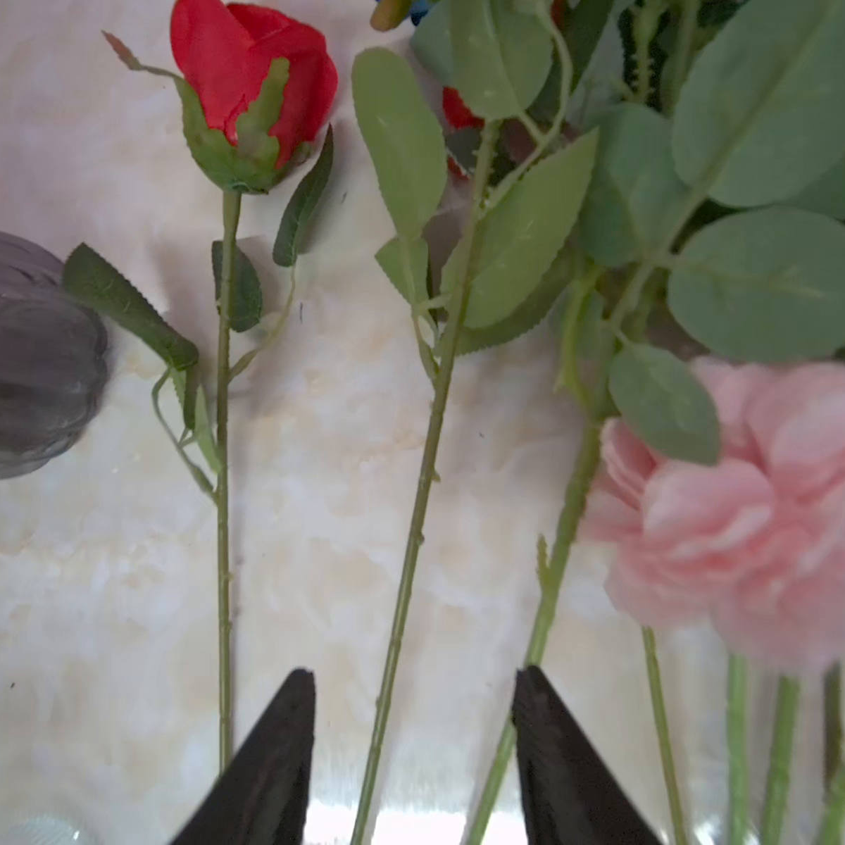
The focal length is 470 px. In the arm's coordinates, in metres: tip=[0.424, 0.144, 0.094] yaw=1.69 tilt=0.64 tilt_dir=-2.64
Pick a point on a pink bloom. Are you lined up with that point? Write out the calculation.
Pink bloom: at (777, 504)
Spot straight below the gripper: (464, 601)
Gap right in the picture ~ 0.076 m
Gap up in the picture ~ 0.035 m
Picture right, in the arm's axes = (cos(yaw), sin(yaw)) = (cos(1.69), sin(1.69)) = (-0.119, 0.993)
Picture up, in the arm's axes = (-sin(yaw), cos(yaw)) = (-0.993, -0.119)
Move = gap right * picture right + gap up * picture up = 0.076 * (-0.119, 0.993) + 0.035 * (-0.993, -0.119) = (-0.044, 0.071) m
New position = tip + move = (0.424, 0.144) + (-0.044, 0.071) = (0.380, 0.215) m
Distance to move = sqrt((-0.044)**2 + 0.071**2) = 0.084 m
Lined up (within 0.02 m)? 0.084 >= 0.02, so no
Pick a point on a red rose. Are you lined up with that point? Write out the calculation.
Red rose: at (251, 79)
Spot straight below the gripper: (464, 601)
Gap right in the picture ~ -0.065 m
Gap up in the picture ~ 0.171 m
Picture right, in the arm's axes = (cos(yaw), sin(yaw)) = (cos(1.69), sin(1.69)) = (-0.119, 0.993)
Picture up, in the arm's axes = (-sin(yaw), cos(yaw)) = (-0.993, -0.119)
Move = gap right * picture right + gap up * picture up = -0.065 * (-0.119, 0.993) + 0.171 * (-0.993, -0.119) = (-0.162, -0.085) m
New position = tip + move = (0.424, 0.144) + (-0.162, -0.085) = (0.262, 0.059) m
Distance to move = sqrt((-0.162)**2 + (-0.085)**2) = 0.183 m
Lined up (within 0.02 m)? 0.183 >= 0.02, so no
